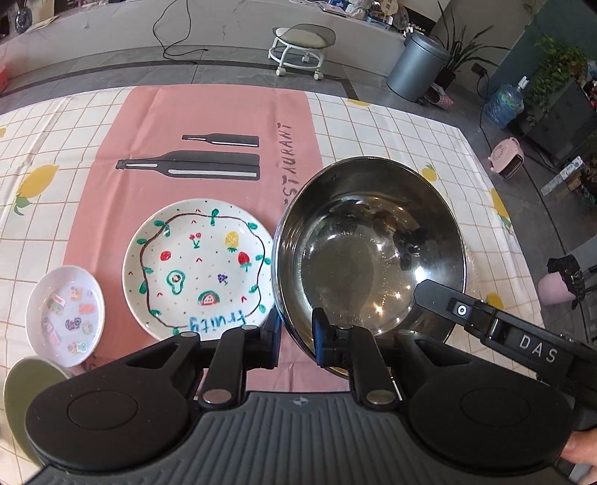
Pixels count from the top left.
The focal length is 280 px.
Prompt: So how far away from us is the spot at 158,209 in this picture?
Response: roughly 27 cm

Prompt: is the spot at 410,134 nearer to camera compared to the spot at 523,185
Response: yep

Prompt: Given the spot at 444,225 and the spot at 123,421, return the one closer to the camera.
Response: the spot at 123,421

